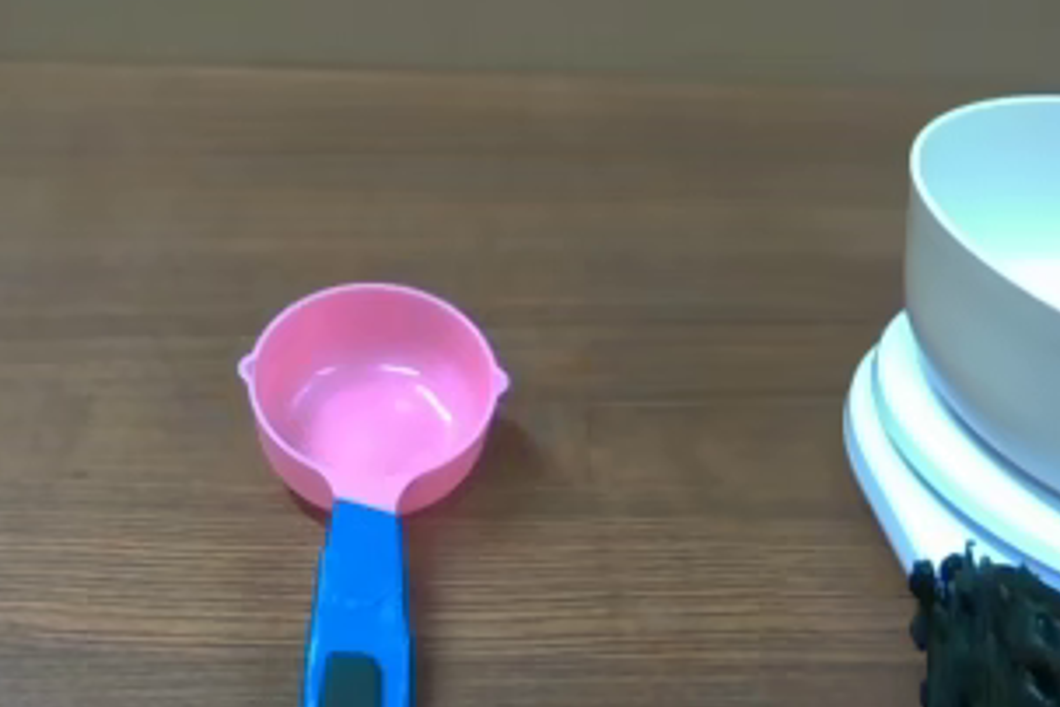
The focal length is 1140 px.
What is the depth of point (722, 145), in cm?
56.2
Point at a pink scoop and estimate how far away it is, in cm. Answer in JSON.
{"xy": [372, 372], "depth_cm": 36.9}
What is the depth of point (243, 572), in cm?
31.4
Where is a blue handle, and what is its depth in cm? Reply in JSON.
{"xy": [358, 642], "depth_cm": 27.4}
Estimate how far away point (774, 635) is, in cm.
30.5
